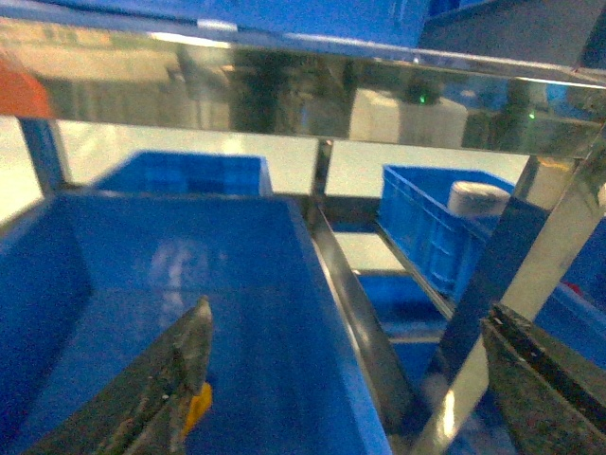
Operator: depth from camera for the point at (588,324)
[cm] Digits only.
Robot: 43.6
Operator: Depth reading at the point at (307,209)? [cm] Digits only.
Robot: 107.8
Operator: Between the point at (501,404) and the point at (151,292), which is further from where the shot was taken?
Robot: point at (151,292)
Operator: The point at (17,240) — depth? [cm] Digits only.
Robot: 44.3
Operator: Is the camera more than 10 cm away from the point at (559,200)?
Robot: yes
